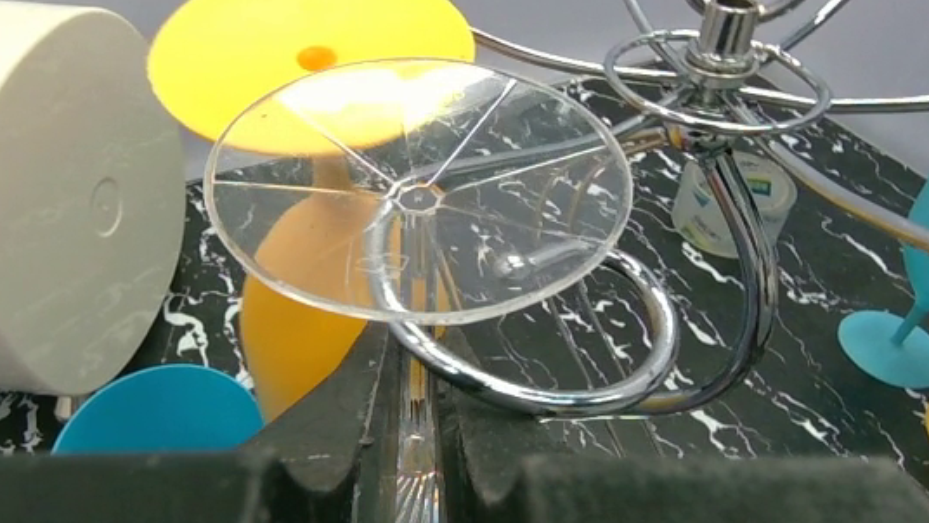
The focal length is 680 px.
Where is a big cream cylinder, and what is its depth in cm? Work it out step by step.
Position in the image: (35, 163)
Endpoints: (34, 4), (34, 392)
Span in the image = 392 − 4 = 388 px
Physical span ≈ 21.9 cm
Distance = focal length × physical span / span in the image = 680 × 21.9 / 388 = 38.4 cm
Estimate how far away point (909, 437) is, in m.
0.458
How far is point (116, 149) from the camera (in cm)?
43.3
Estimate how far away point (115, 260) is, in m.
0.445
